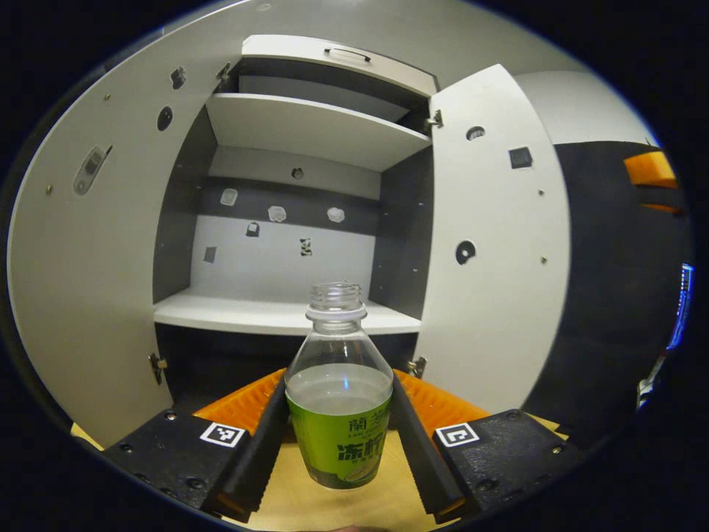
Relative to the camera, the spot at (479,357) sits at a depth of 27.7 cm.
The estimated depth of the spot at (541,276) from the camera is 21.3 cm.
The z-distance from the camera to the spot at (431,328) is 38.4 cm.
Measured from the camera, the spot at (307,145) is 50.7 cm away.
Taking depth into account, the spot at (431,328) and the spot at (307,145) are 54.0 cm apart.
